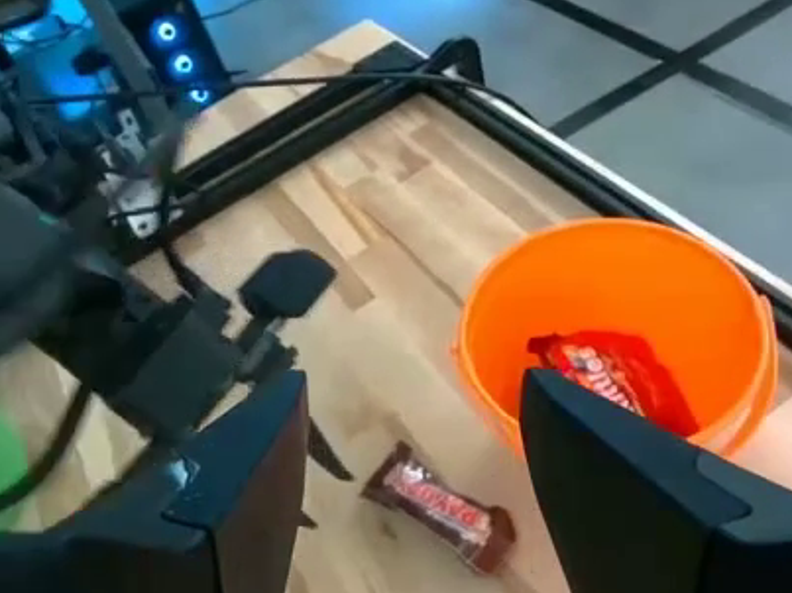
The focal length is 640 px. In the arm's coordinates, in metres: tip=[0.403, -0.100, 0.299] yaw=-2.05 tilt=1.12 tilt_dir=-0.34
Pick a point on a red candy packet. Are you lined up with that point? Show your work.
Red candy packet: at (606, 360)
Spot straight below the gripper: below the picture
Offset right in the picture ≈ 0.063 m
Offset up in the picture ≈ 0.169 m
Picture right, in the arm's axes = (cos(yaw), sin(yaw)) = (cos(-2.05), sin(-2.05)) = (-0.461, -0.887)
Picture up, in the arm's axes = (-sin(yaw), cos(yaw)) = (0.887, -0.461)
Move = offset right * picture right + offset up * picture up = 0.063 * (-0.461, -0.887) + 0.169 * (0.887, -0.461) = (0.121, -0.134) m
Target = tip + move = (0.403, -0.100) + (0.121, -0.134) = (0.524, -0.234) m
Distance to move = sqrt(0.121^2 + (-0.134)^2) = 0.181 m
Lined up (within 0.02 m)? 0.181 >= 0.02, so no
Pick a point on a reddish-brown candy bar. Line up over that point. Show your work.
Reddish-brown candy bar: at (405, 487)
Spot straight below the gripper: below the picture
Offset right in the picture ≈ -0.069 m
Offset up in the picture ≈ 0.117 m
Picture right, in the arm's axes = (cos(yaw), sin(yaw)) = (cos(-2.05), sin(-2.05)) = (-0.461, -0.887)
Picture up, in the arm's axes = (-sin(yaw), cos(yaw)) = (0.887, -0.461)
Move = offset right * picture right + offset up * picture up = -0.069 * (-0.461, -0.887) + 0.117 * (0.887, -0.461) = (0.136, 0.007) m
Target = tip + move = (0.403, -0.100) + (0.136, 0.007) = (0.539, -0.093) m
Distance to move = sqrt(0.136^2 + 0.007^2) = 0.136 m
Lined up before the move (within 0.02 m)? 0.136 >= 0.02, so no
